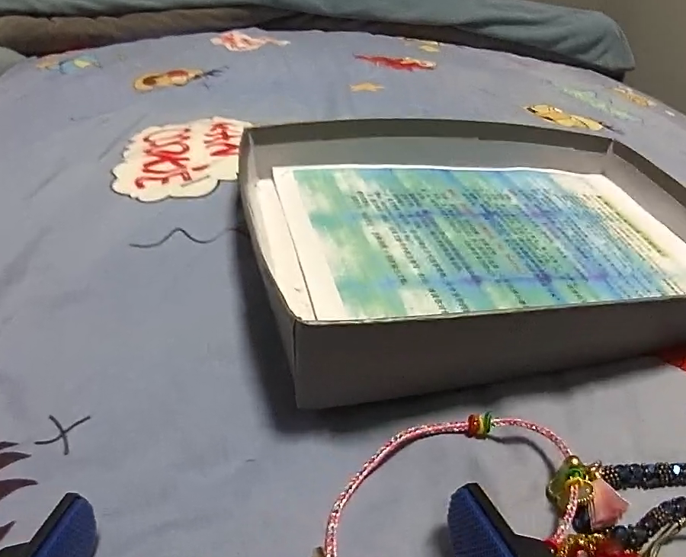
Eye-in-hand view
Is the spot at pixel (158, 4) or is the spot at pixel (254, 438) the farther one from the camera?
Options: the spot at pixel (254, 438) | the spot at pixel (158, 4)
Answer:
the spot at pixel (158, 4)
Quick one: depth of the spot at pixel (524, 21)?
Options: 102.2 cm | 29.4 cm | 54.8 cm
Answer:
102.2 cm
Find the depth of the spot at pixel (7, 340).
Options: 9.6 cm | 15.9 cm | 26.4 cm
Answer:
15.9 cm
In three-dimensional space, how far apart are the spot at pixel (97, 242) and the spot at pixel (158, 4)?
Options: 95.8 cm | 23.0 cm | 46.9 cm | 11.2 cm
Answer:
95.8 cm
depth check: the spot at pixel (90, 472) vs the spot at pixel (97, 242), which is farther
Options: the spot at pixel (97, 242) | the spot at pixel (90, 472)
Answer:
the spot at pixel (97, 242)
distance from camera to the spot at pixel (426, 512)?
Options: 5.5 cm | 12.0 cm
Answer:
12.0 cm
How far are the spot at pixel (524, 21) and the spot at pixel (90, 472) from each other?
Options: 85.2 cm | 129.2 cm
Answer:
129.2 cm
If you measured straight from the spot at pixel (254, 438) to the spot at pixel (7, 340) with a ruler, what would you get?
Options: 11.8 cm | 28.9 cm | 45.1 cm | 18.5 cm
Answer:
11.8 cm
